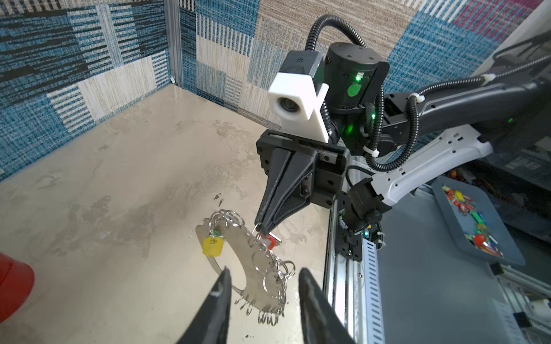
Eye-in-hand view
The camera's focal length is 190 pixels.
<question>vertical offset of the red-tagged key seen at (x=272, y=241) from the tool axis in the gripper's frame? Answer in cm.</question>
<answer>down 5.7 cm</answer>
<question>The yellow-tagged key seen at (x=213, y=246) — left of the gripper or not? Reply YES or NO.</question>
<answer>YES</answer>
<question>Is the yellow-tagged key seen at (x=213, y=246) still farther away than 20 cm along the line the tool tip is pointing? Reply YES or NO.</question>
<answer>NO</answer>
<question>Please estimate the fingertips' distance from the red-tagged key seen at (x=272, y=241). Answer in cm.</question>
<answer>about 9.5 cm</answer>
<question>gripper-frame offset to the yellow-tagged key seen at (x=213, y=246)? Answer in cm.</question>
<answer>left 5.5 cm, down 8.6 cm, forward 9.5 cm</answer>
